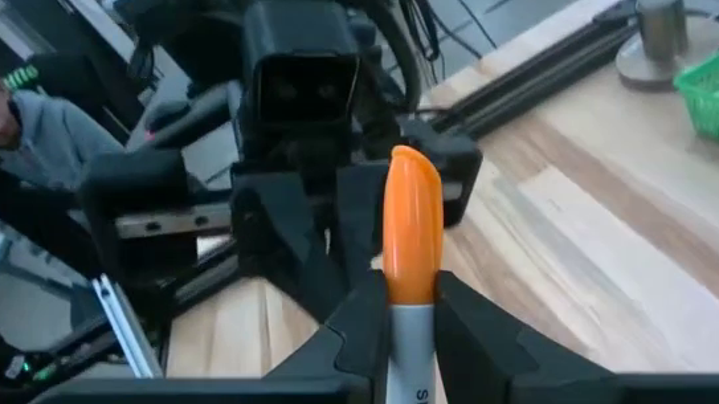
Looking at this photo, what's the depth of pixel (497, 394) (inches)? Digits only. 2.5
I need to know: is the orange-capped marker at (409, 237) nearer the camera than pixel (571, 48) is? Yes.
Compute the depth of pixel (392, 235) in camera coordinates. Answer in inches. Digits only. 3.9
